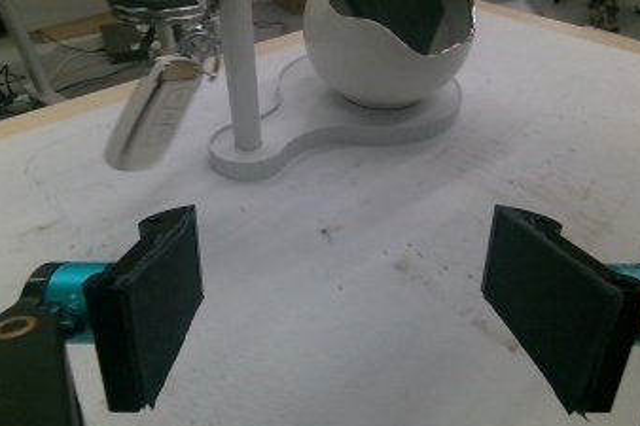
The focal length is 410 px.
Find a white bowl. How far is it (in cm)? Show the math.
Location: (385, 76)
Opposite edges: (309, 53), (466, 53)
Apparent size = 466 - 309 = 157 px
Real size ~ 11.8 cm
Distance from the camera = focal length * real size / apparent size = 410 * 11.8 / 157 = 30.8 cm
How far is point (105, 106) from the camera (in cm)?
36.9
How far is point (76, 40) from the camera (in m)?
2.078
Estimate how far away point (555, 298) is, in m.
0.081
